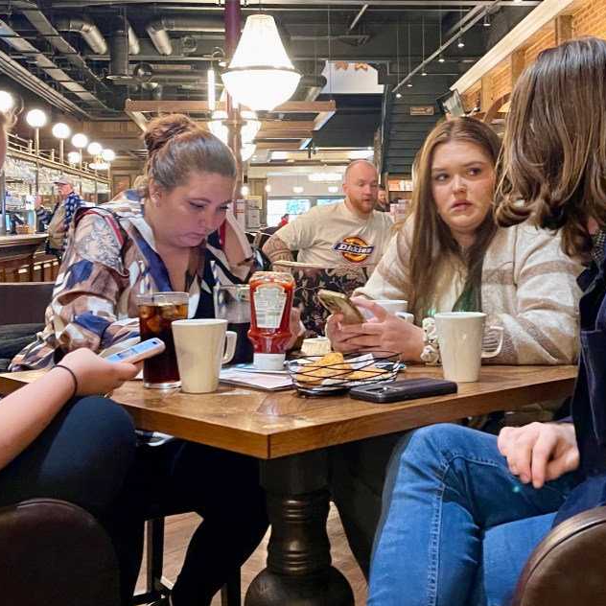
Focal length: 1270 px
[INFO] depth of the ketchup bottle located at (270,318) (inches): 83.3
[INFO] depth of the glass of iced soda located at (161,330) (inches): 79.2
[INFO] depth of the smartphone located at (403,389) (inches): 74.0
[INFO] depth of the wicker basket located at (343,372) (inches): 78.9
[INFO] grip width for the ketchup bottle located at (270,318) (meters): 0.063
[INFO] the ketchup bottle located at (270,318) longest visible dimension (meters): 0.164
